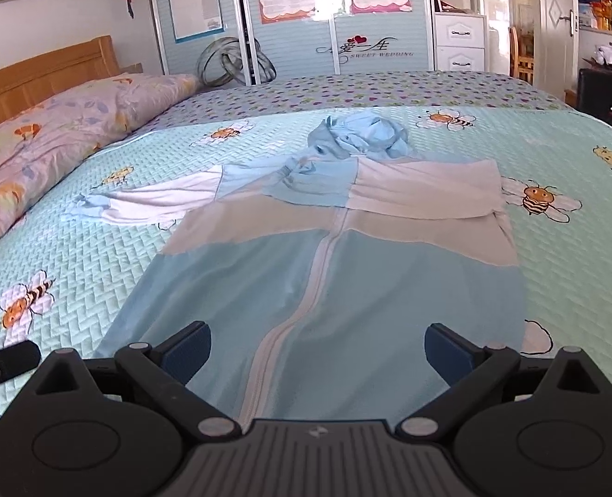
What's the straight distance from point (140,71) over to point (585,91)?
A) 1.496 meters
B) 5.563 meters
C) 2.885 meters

C

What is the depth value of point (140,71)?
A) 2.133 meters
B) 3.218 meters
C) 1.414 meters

A

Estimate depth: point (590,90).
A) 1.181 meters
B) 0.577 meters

A

